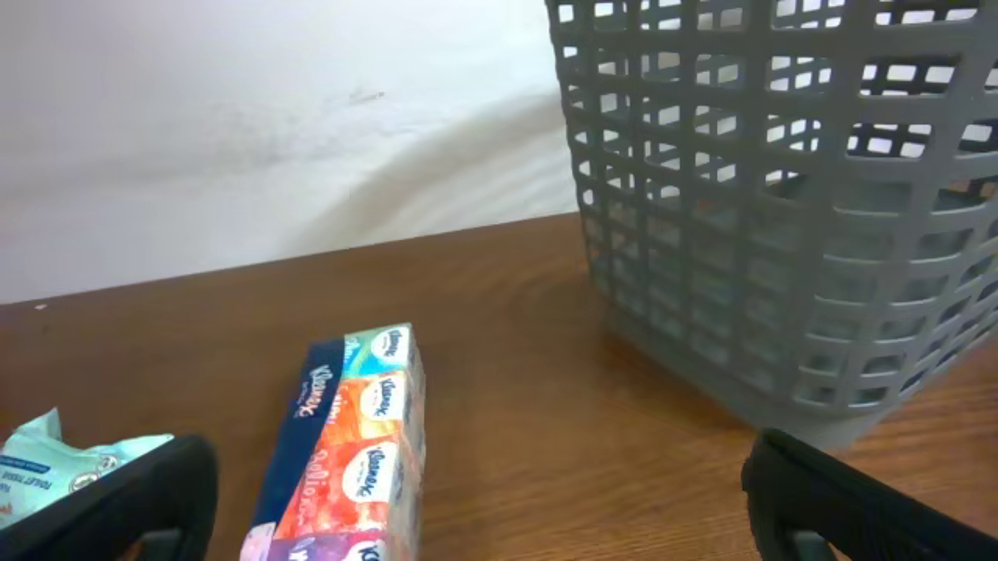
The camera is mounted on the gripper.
**If someone meant to list the multicolour tissue pack at 337,505 and the teal packet at 47,468 from right to left but mistakenly went left to right, which would they name first, the teal packet at 47,468 or the multicolour tissue pack at 337,505? Answer in JSON.**
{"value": "the teal packet"}

**If the camera had to dodge the multicolour tissue pack at 337,505, which way should it dodge, left or right? Answer in JSON.**
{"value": "right"}

**If the robot grabbed at the view's centre and missed the teal packet at 47,468, on which side of the teal packet at 47,468 did that attempt land, right or left? Answer in JSON.**
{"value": "right"}

